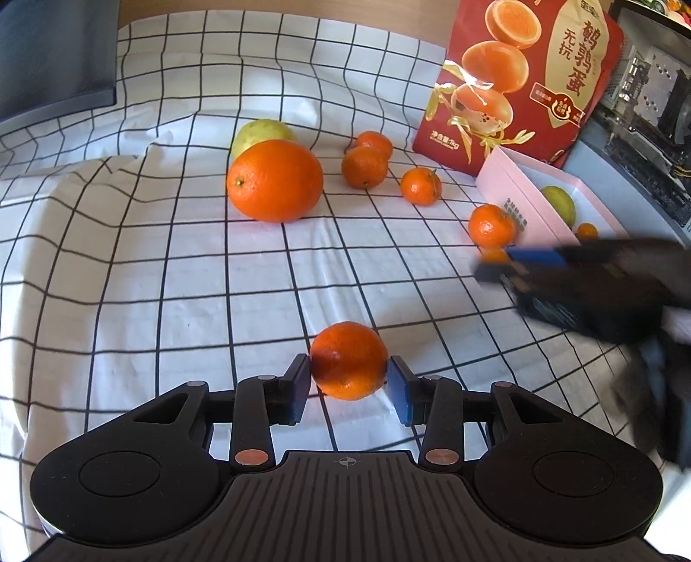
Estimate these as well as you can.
**Question:** From where this photo was taken, how far away is point x=204, y=86?
**Answer:** Approx. 11.2 in

**Question:** Which object has the greater depth, point x=470, y=59 or point x=369, y=311?
**Answer:** Point x=470, y=59

**Question:** How far from the camera would you say point x=372, y=34 is?
**Answer:** Approx. 12.7 in

**Question:** What's the distance between point x=372, y=34 and point x=204, y=86?
**Answer:** Approx. 8.6 in

**Question:** Point x=524, y=160 — depth?
**Answer:** Approx. 14.7 in

